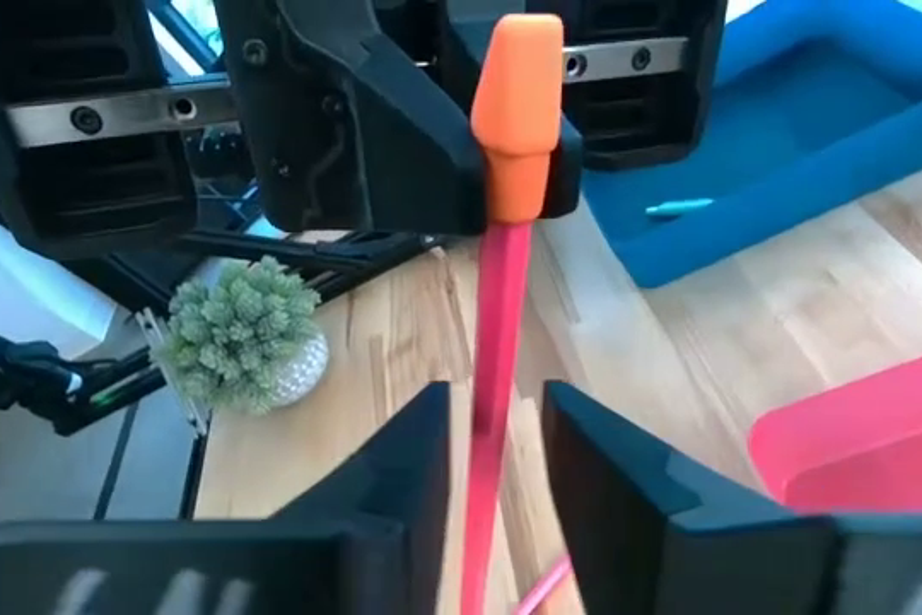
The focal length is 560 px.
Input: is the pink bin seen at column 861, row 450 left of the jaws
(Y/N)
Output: N
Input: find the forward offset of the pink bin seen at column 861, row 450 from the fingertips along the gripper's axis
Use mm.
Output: The gripper's remaining advance to be level with the pink bin seen at column 861, row 450 is 172 millimeters.
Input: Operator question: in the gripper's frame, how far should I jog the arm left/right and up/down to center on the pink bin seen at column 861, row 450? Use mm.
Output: Aligning the claw with the pink bin seen at column 861, row 450 in the gripper's frame takes 226 millimeters right and 131 millimeters down.
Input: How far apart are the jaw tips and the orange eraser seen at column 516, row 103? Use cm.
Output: Right now, the orange eraser seen at column 516, row 103 is 5.6 centimeters from the gripper tips.
